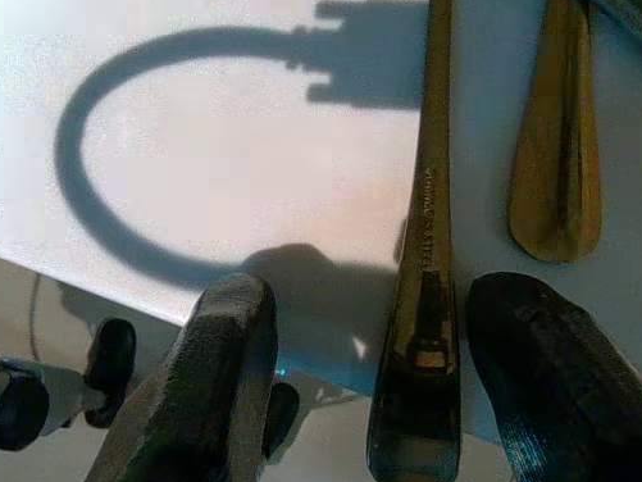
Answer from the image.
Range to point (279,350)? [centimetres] about 10.7 cm
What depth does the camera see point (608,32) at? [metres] about 0.118 m
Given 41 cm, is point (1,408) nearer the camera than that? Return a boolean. false
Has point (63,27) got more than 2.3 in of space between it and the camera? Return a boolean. true
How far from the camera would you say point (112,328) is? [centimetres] about 80.1 cm
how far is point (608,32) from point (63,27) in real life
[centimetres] about 12.9 cm
